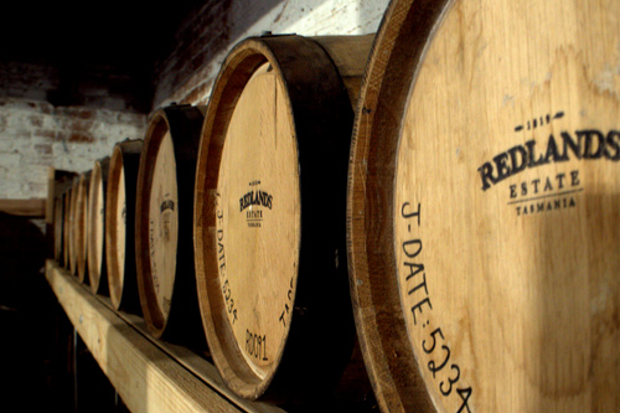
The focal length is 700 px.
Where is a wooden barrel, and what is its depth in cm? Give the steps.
Pixel: (277, 213)
Endpoints: (269, 399), (289, 35)
Span in pixels = √((289 - 269)² + (399 - 35)²) = 365 px
Physical span ≈ 43.0 cm
Depth = focal length × physical span / span in pixels = 700 × 43.0 / 365 = 82.5 cm
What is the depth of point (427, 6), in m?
0.604
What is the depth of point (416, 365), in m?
0.617
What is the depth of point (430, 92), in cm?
60.2
